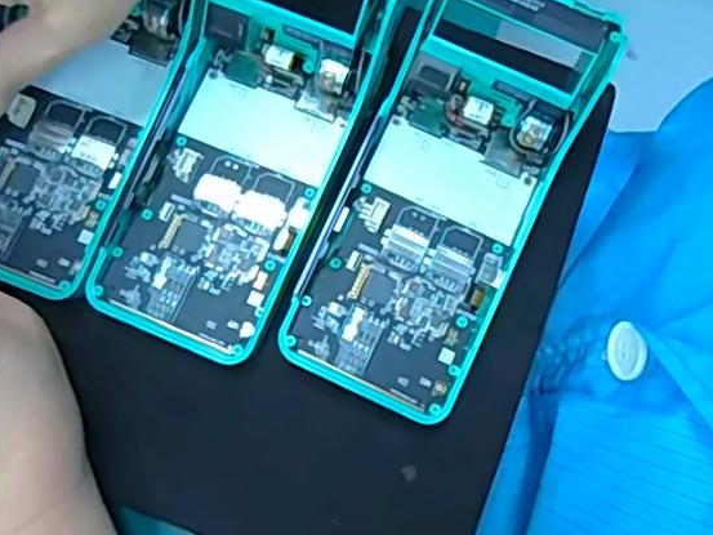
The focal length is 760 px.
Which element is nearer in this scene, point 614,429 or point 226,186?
point 614,429

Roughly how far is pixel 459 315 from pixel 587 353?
51 millimetres

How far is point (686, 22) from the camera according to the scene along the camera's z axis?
1.195 metres

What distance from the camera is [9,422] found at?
0.250 meters

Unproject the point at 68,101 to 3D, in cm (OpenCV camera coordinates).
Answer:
(-12.7, -7.3, 32.7)

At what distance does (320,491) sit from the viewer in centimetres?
30.4

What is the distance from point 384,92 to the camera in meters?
0.311

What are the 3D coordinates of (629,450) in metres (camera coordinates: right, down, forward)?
(0.081, 0.055, 0.234)

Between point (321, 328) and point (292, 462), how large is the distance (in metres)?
0.054

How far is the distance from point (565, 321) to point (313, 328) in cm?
11.7

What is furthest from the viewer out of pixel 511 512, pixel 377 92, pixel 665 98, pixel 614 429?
pixel 665 98

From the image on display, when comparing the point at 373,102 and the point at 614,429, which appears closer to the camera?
the point at 614,429

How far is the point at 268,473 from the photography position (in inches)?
11.90

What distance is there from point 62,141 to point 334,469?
18.0 centimetres

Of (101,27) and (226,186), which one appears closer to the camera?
(101,27)

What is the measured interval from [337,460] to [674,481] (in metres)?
0.132

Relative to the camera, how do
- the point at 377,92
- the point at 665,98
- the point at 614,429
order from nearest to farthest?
the point at 614,429, the point at 377,92, the point at 665,98

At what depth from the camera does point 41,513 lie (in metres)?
0.251

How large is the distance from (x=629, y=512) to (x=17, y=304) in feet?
0.726

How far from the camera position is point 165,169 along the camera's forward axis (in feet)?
1.042

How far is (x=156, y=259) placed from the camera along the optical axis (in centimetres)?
31.2

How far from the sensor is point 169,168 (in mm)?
318

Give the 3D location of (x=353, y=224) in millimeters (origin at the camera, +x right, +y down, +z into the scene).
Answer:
(-1, -18, 316)
